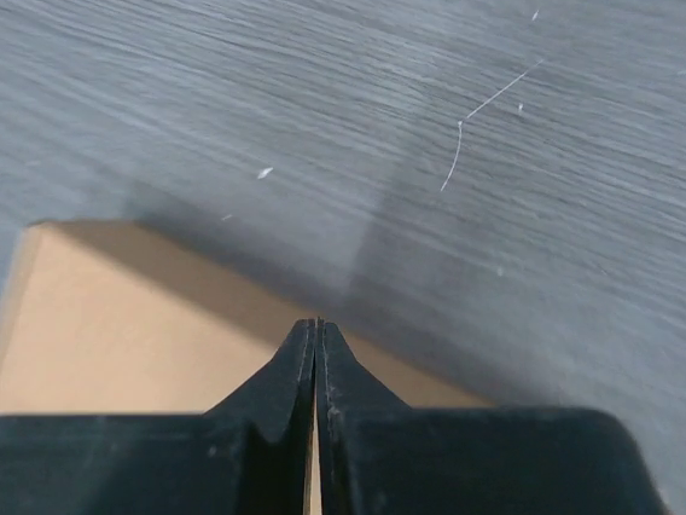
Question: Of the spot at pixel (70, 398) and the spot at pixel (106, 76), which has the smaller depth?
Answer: spot at pixel (70, 398)

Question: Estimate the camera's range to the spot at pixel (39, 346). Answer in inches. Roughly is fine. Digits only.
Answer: 7

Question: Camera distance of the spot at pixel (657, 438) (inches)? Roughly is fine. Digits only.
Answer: 8

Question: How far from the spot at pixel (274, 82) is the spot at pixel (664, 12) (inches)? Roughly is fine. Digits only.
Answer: 6

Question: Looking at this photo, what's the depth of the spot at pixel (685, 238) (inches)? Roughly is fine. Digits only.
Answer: 7

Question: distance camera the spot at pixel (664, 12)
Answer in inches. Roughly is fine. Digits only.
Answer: 7

